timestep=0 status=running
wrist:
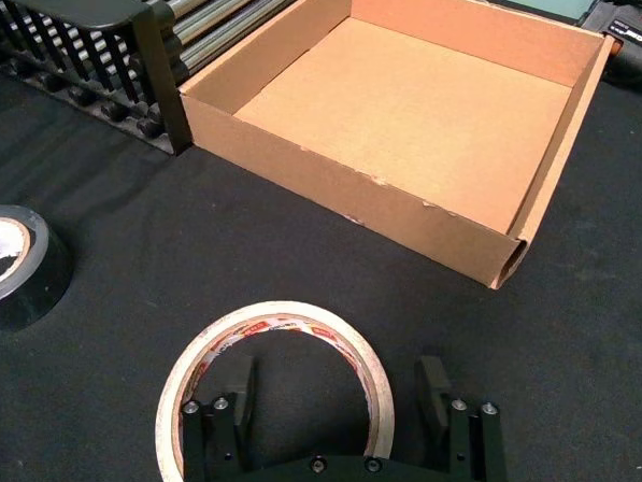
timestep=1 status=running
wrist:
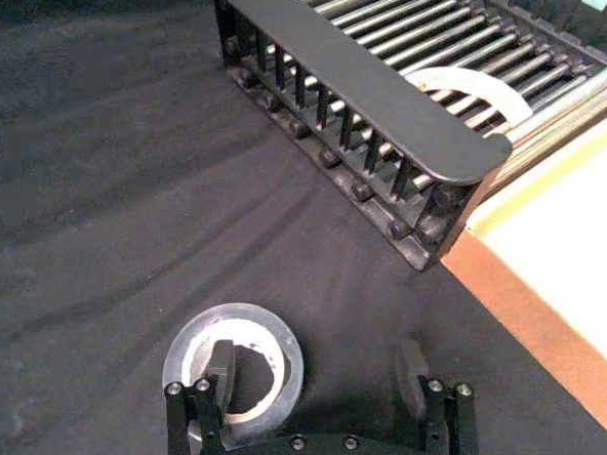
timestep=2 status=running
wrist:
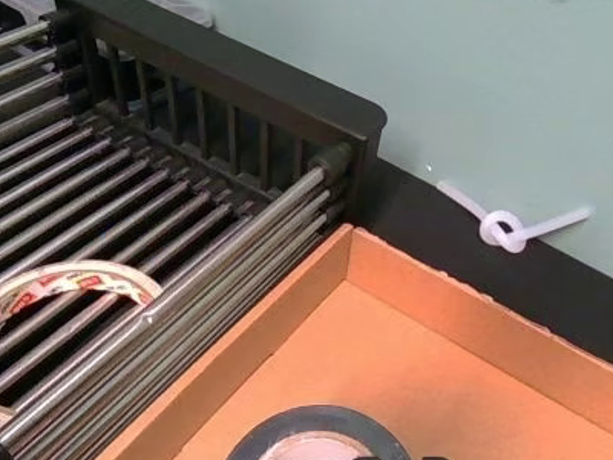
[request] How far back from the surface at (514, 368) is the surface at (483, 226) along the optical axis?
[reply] ~7.3 centimeters.
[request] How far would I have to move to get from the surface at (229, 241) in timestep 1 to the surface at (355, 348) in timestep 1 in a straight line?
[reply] ~9.2 centimeters.
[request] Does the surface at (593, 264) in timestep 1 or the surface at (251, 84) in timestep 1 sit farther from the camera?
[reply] The surface at (251, 84) in timestep 1.
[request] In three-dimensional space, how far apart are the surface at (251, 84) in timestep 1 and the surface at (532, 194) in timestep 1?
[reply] ~20.2 centimeters.
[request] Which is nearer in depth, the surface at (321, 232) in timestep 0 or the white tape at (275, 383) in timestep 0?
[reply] The white tape at (275, 383) in timestep 0.
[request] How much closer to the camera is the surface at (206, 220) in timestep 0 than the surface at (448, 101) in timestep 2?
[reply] 13.8 centimeters.
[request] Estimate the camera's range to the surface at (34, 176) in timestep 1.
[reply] ~25.8 centimeters.
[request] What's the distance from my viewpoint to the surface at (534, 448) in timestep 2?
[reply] ~26.5 centimeters.
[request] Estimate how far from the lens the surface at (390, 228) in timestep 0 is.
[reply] ~21.6 centimeters.
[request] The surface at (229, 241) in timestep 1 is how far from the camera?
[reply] ~23.1 centimeters.
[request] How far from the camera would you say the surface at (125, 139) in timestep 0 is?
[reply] ~27.1 centimeters.
